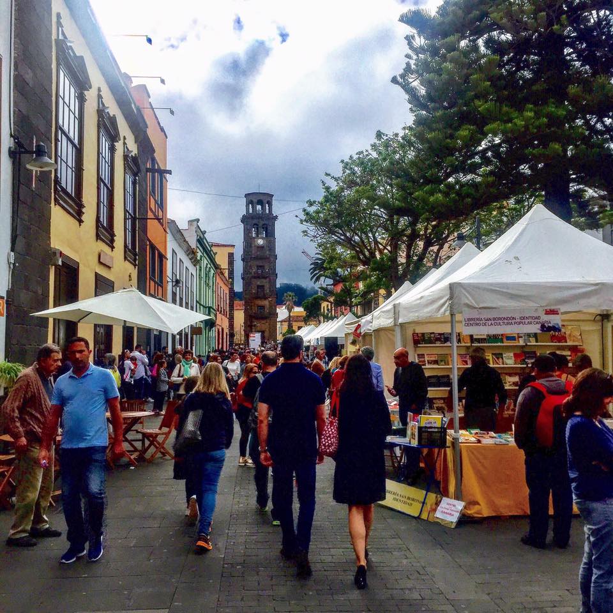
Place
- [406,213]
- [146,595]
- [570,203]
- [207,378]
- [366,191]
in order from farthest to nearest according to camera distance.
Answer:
[366,191], [406,213], [570,203], [207,378], [146,595]

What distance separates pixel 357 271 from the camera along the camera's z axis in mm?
33406

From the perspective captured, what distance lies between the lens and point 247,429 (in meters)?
9.20

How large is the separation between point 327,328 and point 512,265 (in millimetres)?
22699

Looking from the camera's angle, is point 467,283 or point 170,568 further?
point 467,283

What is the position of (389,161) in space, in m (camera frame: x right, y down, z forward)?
(2.48, -4.34, 18.98)

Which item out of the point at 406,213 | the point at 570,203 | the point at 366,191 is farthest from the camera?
the point at 366,191

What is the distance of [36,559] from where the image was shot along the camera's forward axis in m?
5.52

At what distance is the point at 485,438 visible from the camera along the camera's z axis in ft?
23.9

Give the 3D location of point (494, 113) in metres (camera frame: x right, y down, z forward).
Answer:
(4.49, -4.60, 15.09)

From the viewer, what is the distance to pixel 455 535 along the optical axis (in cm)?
630

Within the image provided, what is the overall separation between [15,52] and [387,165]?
10967 mm

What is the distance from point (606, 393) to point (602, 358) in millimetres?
8352

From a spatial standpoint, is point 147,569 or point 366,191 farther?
point 366,191

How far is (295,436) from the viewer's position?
5.38 metres

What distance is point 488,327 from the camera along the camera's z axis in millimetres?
7082

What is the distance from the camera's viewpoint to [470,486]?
6.82 metres

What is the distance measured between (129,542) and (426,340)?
25.9ft

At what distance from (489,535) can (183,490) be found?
4044 mm

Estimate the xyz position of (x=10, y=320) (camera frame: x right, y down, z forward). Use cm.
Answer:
(-477, 22, 1019)

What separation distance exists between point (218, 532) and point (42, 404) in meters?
2.16

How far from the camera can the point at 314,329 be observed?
42844mm
